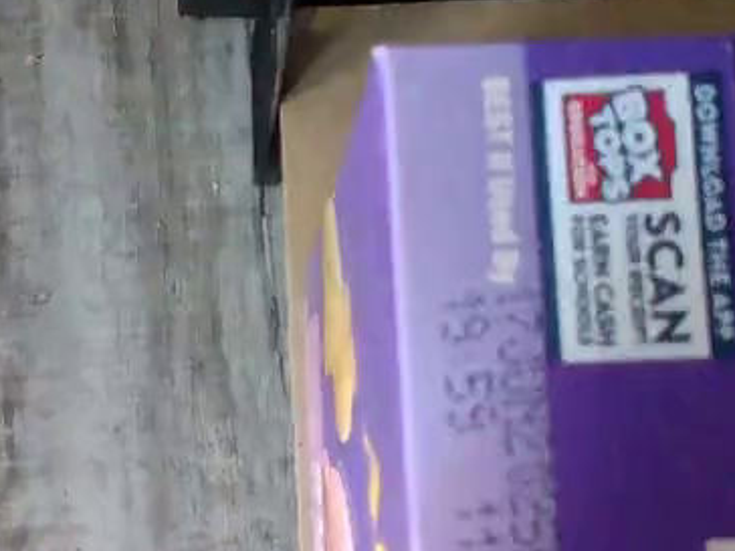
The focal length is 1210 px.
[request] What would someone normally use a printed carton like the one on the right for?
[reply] A carton like that is normally used to package and store a product, such as food.
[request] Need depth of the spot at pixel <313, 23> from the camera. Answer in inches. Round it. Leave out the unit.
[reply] 12
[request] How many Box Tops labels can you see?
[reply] There is one Box Tops label in view.
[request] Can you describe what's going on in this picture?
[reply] This is a slightly blurry close-up of a purple printed package lying turned on its side, so its text runs down the picture. It rests against a tan surface, with a dark post near the top. On the left is a weathered-looking gray surface with streaks like wood grain.
